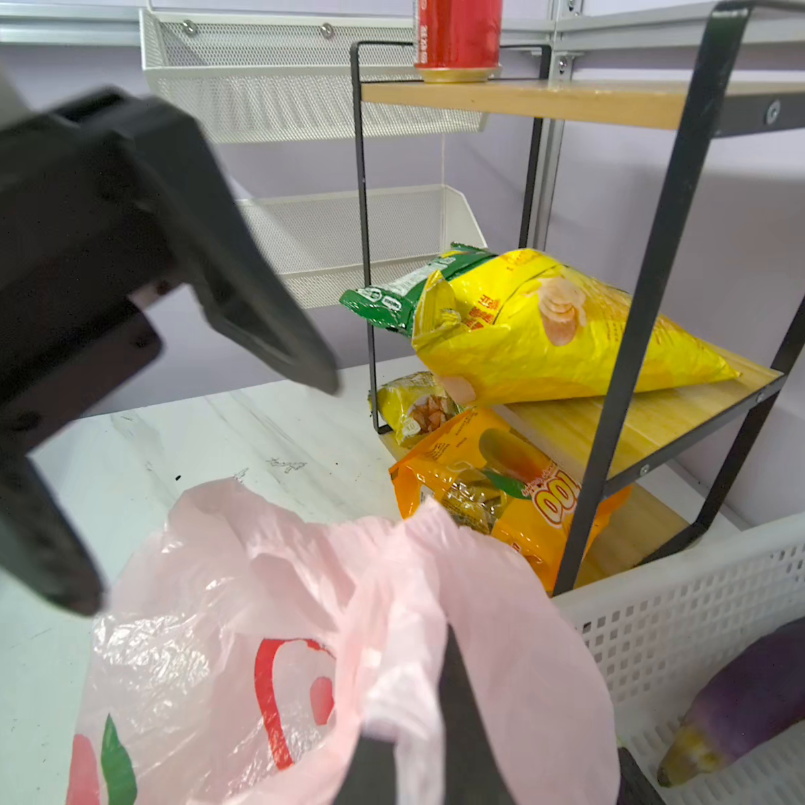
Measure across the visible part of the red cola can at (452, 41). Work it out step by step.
Real size ≈ 6.0 cm
Opposite edges: (417, 41), (500, 41)
Size in the image = 500 − 417 = 83 px
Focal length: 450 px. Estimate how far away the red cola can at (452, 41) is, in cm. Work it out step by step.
Distance from the camera = focal length × real size ÷ size in the image = 450 × 6.0 ÷ 83 = 32.5 cm
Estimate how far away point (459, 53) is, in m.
0.323
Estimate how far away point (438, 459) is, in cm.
43.6
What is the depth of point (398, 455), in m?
0.518
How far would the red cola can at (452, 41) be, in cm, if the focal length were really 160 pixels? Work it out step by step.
Distance from the camera = focal length × real size ÷ size in the image = 160 × 6.0 ÷ 83 = 11.6 cm
